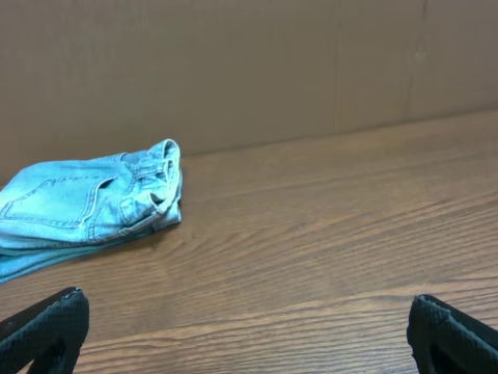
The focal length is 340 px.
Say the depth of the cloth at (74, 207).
approx. 17.2 in
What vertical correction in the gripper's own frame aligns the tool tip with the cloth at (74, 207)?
5.6 in down
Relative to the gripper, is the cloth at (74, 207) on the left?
yes
